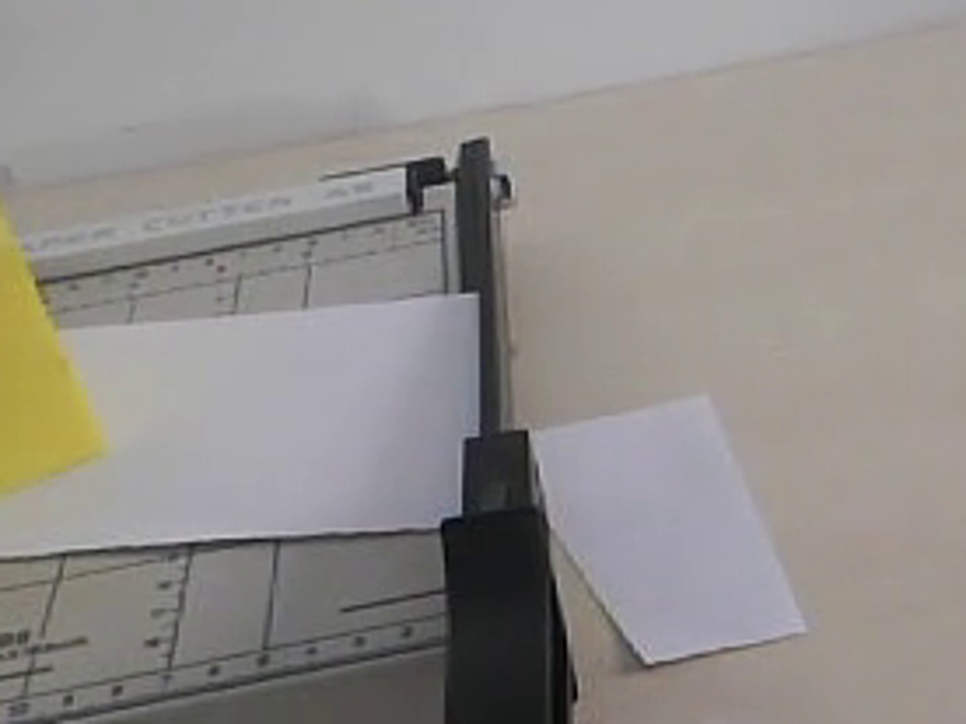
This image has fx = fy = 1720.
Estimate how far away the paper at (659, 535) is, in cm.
44.4
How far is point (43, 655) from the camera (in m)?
0.370
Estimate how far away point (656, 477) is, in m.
0.452
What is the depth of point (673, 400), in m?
0.481
